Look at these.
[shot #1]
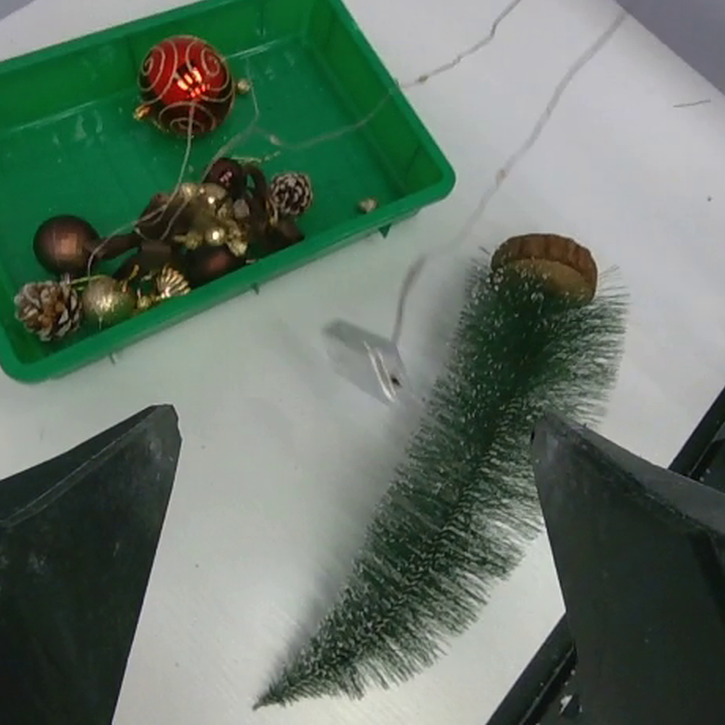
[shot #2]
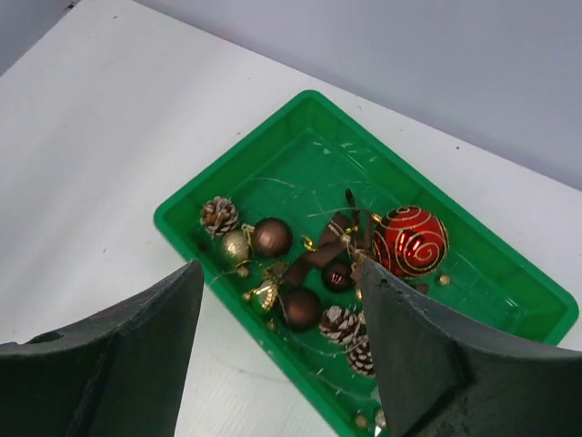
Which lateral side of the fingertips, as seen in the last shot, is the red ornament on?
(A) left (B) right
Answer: B
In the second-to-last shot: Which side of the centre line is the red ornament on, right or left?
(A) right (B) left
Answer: B
